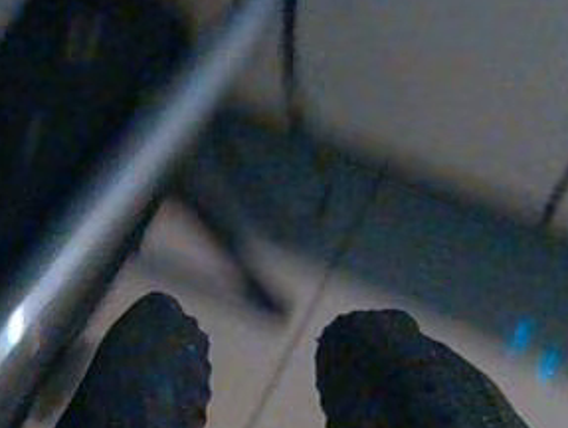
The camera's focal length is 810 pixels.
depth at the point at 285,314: 30 inches
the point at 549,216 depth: 27 inches
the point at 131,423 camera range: 3 inches
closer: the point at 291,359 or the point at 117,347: the point at 117,347
